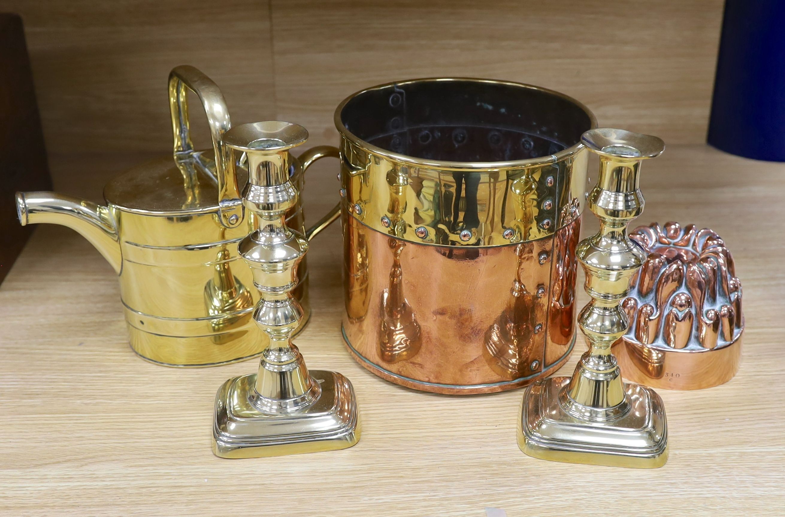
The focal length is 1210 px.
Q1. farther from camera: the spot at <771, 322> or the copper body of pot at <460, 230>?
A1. The spot at <771, 322>

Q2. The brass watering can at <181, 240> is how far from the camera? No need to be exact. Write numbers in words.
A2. Nine hundred fifty-four millimetres

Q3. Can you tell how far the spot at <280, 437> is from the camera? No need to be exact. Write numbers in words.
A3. Nine hundred two millimetres

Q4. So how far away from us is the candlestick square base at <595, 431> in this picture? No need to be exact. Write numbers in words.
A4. Eight hundred ninety-seven millimetres

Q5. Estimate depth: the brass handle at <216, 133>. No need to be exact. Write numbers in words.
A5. Nine hundred thirty-one millimetres

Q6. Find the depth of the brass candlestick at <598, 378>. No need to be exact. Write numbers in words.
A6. Nine hundred three millimetres

